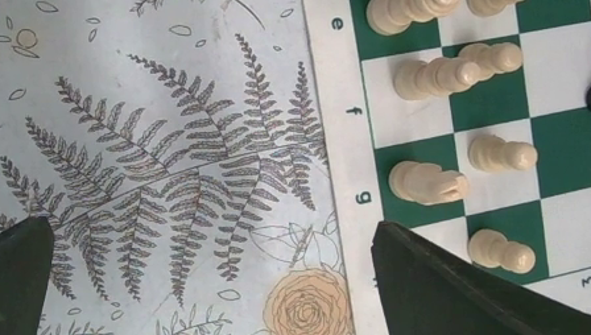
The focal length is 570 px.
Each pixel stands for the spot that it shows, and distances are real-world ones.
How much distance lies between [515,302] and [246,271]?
0.494 feet

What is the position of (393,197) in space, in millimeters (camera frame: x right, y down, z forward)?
(41, 13, 249)

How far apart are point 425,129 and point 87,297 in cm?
15.6

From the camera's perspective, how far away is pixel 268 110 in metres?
0.231

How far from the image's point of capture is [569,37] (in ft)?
0.869

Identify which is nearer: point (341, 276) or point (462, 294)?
point (462, 294)

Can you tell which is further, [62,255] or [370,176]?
[370,176]

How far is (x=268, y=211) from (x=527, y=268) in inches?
4.14

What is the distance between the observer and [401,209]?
25.0 cm

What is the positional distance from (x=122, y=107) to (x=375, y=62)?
0.346ft

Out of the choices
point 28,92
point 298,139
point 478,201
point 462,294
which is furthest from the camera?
point 478,201

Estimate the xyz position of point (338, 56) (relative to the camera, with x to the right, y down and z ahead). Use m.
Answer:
(0.017, -0.046, 0.236)

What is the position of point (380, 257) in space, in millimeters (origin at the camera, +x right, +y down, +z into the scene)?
(21, 23, 148)

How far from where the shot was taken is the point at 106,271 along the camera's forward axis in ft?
0.716

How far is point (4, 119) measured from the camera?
7.98 inches

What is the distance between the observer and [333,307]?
24.6 centimetres

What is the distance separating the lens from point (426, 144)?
0.251 meters

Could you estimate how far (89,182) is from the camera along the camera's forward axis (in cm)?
21.4

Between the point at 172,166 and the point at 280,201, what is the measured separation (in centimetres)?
4.7

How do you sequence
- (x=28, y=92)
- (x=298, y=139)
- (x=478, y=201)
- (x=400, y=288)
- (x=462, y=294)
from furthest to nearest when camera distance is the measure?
(x=478, y=201)
(x=298, y=139)
(x=28, y=92)
(x=400, y=288)
(x=462, y=294)

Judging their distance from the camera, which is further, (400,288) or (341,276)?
(341,276)

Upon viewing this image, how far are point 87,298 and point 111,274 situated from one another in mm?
13

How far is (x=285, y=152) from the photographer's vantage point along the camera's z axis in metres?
0.234
